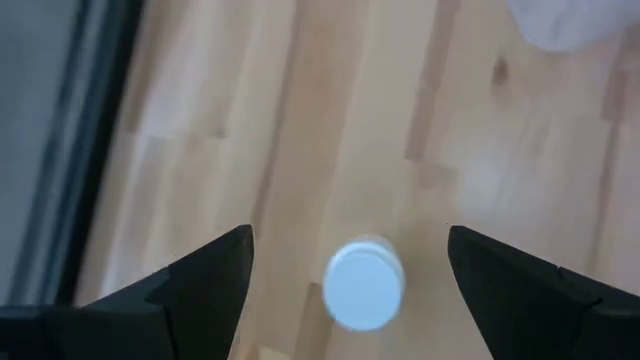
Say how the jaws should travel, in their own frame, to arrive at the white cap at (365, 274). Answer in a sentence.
The gripper-frame move from the fingertips to the white cap at (365, 274) is 12 mm right, 47 mm down and 46 mm forward.

